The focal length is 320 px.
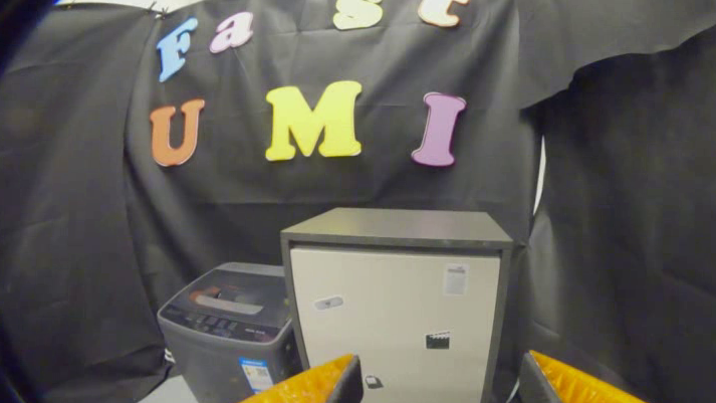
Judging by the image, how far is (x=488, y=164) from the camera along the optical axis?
0.98m

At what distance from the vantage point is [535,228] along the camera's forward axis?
87.6cm

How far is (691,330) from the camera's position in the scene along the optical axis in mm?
268

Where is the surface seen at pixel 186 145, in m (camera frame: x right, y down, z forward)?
(-0.768, -0.290, 1.241)

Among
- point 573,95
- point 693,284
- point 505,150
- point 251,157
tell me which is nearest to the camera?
point 693,284

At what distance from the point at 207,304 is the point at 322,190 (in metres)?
0.61

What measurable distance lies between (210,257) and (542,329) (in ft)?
4.17

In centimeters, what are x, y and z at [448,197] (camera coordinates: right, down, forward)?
(29.5, -1.7, 103.6)

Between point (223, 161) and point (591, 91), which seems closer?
point (591, 91)

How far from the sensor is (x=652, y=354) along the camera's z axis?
353 millimetres

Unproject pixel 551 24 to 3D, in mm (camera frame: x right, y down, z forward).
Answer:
(523, -651, 711)

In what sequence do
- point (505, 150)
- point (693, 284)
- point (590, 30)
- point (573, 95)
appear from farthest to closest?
point (505, 150) → point (573, 95) → point (590, 30) → point (693, 284)

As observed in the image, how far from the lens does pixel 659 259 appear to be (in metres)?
0.39

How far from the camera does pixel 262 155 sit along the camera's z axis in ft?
3.83

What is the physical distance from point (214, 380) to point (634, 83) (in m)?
1.13

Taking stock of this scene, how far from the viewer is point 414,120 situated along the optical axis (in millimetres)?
1041

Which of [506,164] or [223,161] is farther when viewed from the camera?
[223,161]

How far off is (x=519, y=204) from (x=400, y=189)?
0.40 metres

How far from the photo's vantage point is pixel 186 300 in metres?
0.65

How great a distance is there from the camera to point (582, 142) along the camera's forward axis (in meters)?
0.68

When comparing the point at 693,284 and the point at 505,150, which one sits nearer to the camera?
the point at 693,284

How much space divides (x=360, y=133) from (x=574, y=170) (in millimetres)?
694

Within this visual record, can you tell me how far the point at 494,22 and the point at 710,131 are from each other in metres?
0.91
